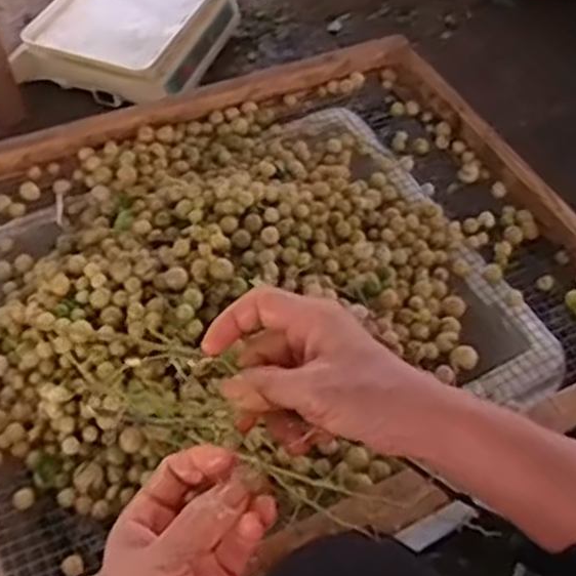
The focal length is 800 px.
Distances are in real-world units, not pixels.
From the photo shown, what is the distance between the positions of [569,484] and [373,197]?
402 millimetres

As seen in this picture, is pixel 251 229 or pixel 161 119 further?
pixel 161 119

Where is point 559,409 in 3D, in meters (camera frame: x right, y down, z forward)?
(0.205, 0.090, 0.621)

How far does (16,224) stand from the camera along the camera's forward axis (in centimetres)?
74.1

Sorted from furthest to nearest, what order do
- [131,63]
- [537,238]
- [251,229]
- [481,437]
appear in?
[131,63] → [537,238] → [251,229] → [481,437]

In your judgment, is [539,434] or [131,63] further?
[131,63]

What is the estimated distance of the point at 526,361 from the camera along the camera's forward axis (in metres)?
0.668

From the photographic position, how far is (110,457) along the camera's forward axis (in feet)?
1.947

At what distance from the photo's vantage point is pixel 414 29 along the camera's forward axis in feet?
4.666

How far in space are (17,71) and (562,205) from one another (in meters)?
0.878

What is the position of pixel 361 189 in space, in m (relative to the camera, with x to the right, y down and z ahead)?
(0.069, -0.095, 0.754)

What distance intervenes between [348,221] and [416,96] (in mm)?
223

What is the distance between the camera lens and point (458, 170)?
31.69 inches

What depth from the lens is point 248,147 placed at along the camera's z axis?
0.798 m

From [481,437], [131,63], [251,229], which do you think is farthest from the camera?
[131,63]

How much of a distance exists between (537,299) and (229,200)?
0.282 m

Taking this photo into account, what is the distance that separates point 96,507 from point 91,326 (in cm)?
13.0

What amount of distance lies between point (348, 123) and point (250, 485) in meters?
0.509

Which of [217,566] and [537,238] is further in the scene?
[537,238]

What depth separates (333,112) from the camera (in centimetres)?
84.4

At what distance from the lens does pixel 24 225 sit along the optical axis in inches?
29.18

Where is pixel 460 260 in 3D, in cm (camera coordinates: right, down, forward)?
(15.6, -2.6, 72.8)

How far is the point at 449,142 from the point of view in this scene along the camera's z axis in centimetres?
82.4
